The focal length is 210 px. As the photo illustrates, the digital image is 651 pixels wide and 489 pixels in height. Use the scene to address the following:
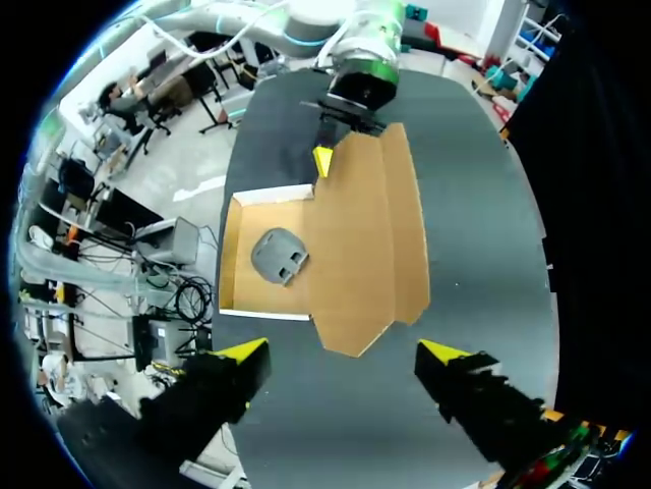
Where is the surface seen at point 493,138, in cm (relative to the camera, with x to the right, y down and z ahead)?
(42.3, -33.5, 39.8)

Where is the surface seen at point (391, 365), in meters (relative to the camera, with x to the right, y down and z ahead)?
(0.079, 0.160, 0.292)

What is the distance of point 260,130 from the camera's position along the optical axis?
40.8 centimetres

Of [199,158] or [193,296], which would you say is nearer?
[193,296]

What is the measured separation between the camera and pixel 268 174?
375 mm

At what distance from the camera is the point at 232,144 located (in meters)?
1.361

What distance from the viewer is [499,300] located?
30.6cm

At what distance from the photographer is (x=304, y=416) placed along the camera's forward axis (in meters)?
0.276

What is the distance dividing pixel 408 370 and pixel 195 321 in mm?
1112

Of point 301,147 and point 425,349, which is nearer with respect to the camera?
point 425,349

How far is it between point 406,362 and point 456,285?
0.487ft

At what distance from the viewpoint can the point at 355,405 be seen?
278 millimetres

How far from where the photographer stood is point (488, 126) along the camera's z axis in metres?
0.408

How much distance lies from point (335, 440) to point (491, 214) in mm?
511

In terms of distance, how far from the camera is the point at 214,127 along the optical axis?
145.1 cm

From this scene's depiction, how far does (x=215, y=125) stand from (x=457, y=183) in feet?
6.639

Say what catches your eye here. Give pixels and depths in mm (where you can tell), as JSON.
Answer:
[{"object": "lid", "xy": [371, 233]}, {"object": "stand", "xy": [281, 253], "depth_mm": 317}]

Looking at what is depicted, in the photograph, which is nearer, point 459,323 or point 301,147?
point 459,323
